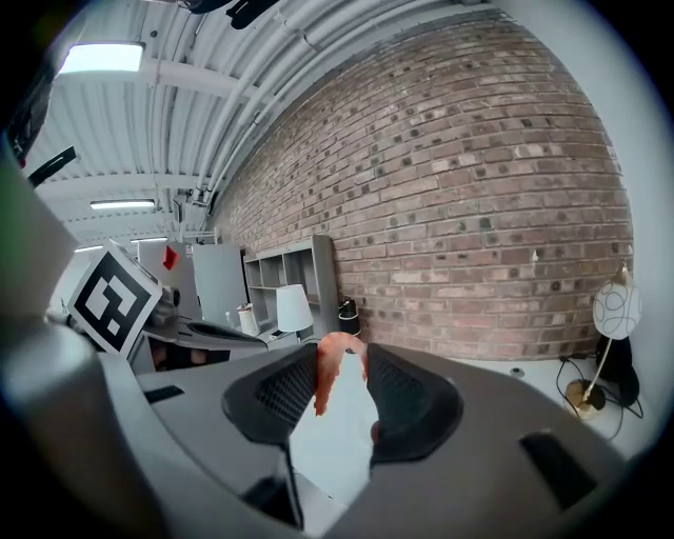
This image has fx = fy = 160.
Operator: what depth is the spot at (448, 170) at
Tell me briefly.
Robot: 45.8 cm from the camera.
Operator: The spot at (255, 184) or the spot at (299, 259): which one is nearer the camera? Tell me briefly.
Robot: The spot at (299, 259), I think.
Operator: Looking at this photo, what's the depth of the spot at (430, 337)? Tell me briefly.
Robot: Roughly 57.3 cm from the viewpoint.
Operator: Need depth of the spot at (222, 194) from the camera. Tell me briefly.
Robot: It's roughly 209.3 cm from the lens.
Operator: How far from the spot at (368, 320) is the spot at (299, 259)? Tell me briefly.
Robot: approx 52.6 cm
Operator: Estimate how far from the lens the spot at (368, 320) is. Tell me briefly.
Robot: About 74.9 cm.
Operator: What is the distance between the spot at (430, 337) and the spot at (448, 170), measured point to point? Tell me briefly.
Robot: Roughly 64.7 cm.
